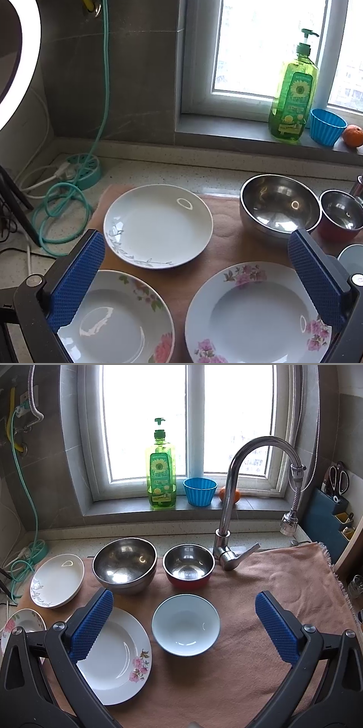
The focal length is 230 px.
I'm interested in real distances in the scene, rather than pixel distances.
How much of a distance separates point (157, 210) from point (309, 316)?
0.317 m

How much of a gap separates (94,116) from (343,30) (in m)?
0.713

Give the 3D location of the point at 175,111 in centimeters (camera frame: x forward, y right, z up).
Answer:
(52.9, -1.5, 16.1)

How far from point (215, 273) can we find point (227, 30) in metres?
0.563

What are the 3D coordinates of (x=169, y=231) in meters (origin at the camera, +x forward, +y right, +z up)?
(0.399, -0.021, -0.087)

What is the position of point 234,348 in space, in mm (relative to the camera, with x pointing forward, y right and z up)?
(243, 64, -220)

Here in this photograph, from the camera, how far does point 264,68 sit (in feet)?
1.847

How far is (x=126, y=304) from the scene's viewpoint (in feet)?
0.946

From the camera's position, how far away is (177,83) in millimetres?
496

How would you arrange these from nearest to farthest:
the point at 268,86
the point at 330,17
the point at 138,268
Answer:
the point at 138,268 → the point at 330,17 → the point at 268,86

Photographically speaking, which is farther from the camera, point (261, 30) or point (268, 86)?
point (268, 86)

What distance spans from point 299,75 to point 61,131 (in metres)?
0.637

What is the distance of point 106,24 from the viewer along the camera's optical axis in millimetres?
302

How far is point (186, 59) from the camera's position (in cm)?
53.8

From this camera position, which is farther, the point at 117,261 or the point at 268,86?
the point at 268,86

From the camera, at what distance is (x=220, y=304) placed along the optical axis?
0.286 m

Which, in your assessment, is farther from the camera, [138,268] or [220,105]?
[220,105]

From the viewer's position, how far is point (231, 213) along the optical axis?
1.422ft

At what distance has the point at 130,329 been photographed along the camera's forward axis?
0.265 meters

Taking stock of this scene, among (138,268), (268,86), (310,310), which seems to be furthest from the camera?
(268,86)

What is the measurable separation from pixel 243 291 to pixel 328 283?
26.5 centimetres

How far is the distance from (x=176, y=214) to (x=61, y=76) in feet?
1.428

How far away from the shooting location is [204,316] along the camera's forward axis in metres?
0.267
